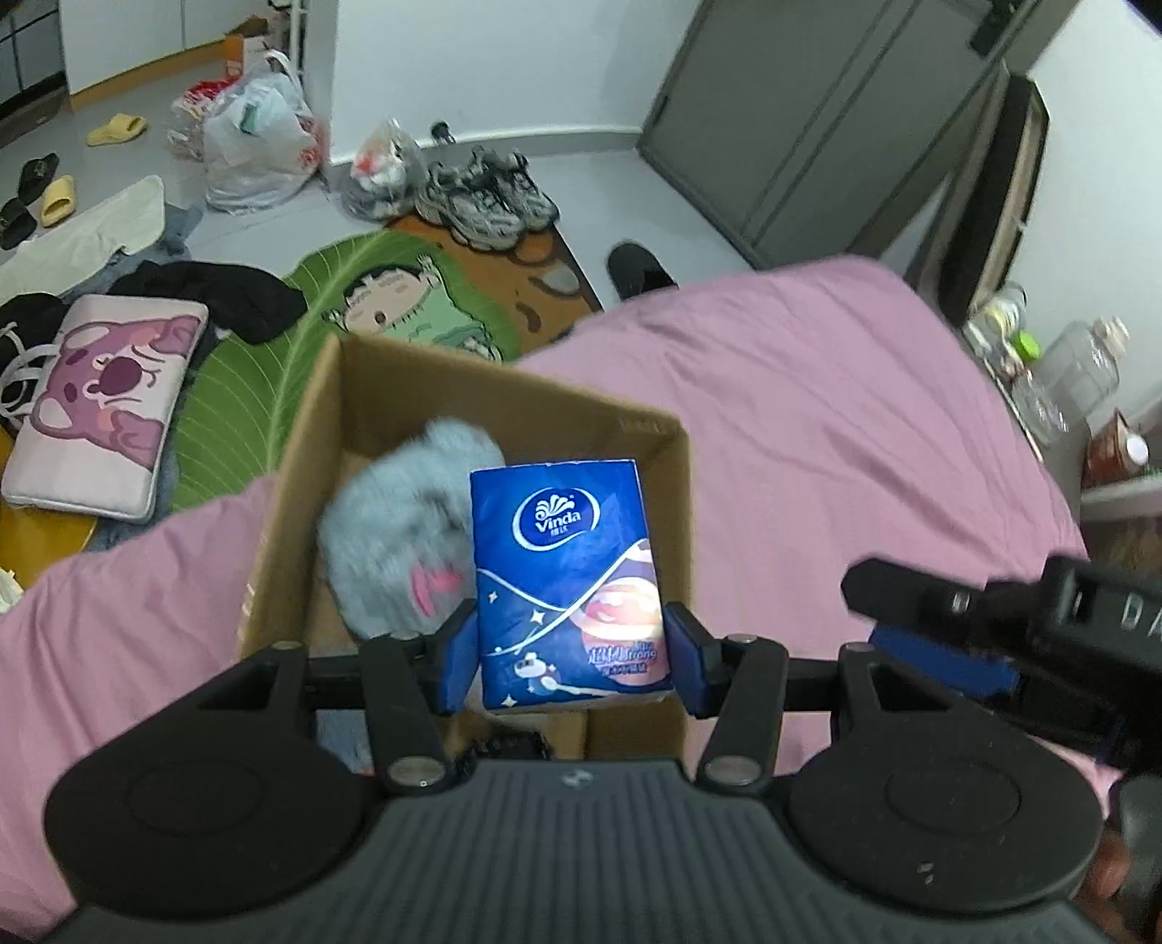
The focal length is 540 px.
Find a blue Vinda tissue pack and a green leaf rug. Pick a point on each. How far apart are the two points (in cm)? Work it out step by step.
Blue Vinda tissue pack: at (566, 584), depth ≈ 13.7 cm
Green leaf rug: at (232, 428), depth ≈ 67.3 cm
Offset in the image plane ≈ 50.8 cm
Depth offset = 67.3 − 13.7 = 53.6 cm
Total distance = √(offset in the image plane² + depth offset²) = √(50.8² + 53.6²) = 73.8 cm
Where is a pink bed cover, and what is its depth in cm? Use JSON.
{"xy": [844, 430], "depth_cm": 36.3}
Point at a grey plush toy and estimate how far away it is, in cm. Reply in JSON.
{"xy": [397, 529], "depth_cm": 19.0}
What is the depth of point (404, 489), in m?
0.20
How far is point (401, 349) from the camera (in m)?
0.19
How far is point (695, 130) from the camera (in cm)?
118.3
